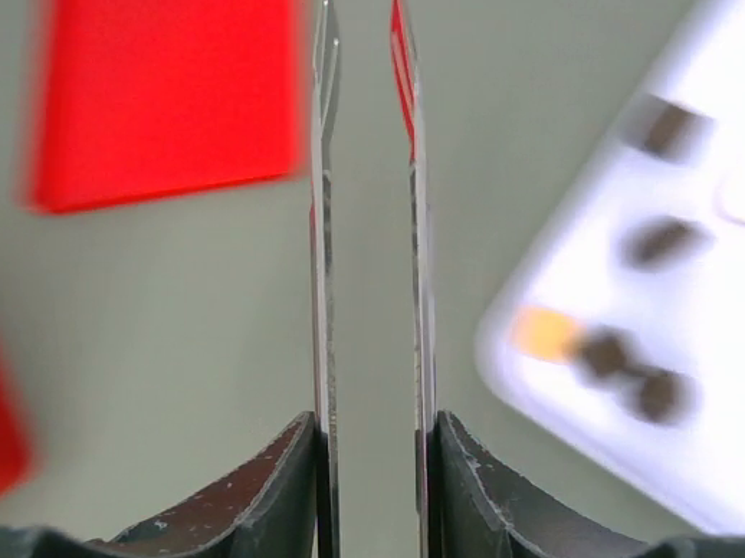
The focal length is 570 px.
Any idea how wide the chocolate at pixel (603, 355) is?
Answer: About 24 mm.
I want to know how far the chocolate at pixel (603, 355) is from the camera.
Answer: About 293 mm.
